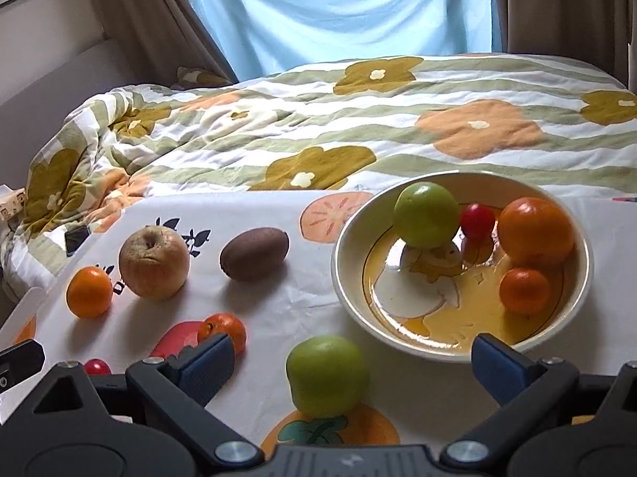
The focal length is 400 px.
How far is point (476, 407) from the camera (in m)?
0.230
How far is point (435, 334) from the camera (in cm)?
27.3
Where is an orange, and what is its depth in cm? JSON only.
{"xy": [534, 231], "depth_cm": 26.6}
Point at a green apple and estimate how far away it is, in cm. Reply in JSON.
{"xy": [325, 368], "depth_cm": 22.7}
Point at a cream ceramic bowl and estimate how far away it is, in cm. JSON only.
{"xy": [370, 223], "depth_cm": 35.1}
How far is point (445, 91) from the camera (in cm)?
101.4
